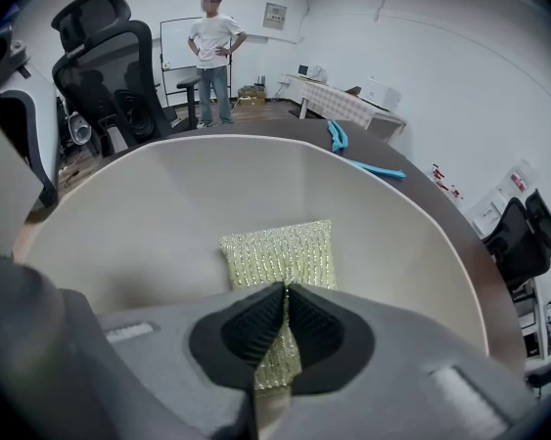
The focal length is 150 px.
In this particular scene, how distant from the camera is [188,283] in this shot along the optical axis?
12.2cm

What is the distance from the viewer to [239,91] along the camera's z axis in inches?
94.09

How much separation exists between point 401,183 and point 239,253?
0.370 m

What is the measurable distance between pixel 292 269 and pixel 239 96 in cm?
357.5

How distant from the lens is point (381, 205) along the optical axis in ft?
0.326

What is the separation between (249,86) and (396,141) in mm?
2978

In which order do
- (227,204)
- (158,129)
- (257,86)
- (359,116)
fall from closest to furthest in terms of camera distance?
(227,204)
(158,129)
(359,116)
(257,86)

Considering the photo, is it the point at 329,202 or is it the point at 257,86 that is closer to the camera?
the point at 329,202

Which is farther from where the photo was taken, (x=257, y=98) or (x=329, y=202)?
(x=257, y=98)

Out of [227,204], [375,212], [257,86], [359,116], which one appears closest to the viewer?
[375,212]

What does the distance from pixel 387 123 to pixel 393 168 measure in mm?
1718

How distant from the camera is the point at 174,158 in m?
0.099

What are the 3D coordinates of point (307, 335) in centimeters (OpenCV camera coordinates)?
(2.0, 7.7, 8.3)

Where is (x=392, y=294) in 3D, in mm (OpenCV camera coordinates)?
(99, 66, 99)

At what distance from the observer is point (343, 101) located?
114.8 centimetres

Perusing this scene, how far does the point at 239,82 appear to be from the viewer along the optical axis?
7.590ft

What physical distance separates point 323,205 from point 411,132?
98.56 inches

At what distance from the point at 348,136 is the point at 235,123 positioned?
322 millimetres

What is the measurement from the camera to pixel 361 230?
0.113 meters

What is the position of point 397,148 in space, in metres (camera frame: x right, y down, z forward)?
(1.799, -1.037, 1.642)

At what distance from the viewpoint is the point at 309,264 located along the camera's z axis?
5.07 inches

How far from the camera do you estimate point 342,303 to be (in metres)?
0.069

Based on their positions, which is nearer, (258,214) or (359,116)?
(258,214)
